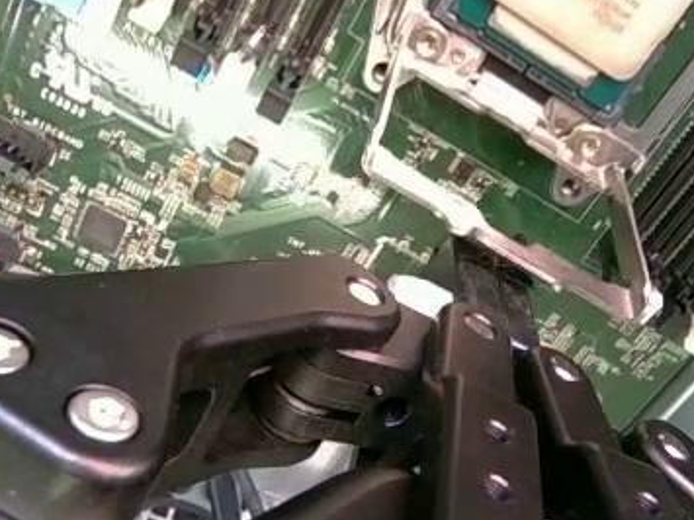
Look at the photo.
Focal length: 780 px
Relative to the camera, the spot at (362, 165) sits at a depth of 0.198 meters.
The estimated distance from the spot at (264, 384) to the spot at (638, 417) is 0.160 meters.
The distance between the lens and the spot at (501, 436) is 0.093 meters.
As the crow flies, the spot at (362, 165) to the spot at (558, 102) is 0.050 meters.
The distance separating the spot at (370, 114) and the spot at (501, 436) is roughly 0.118 meters.
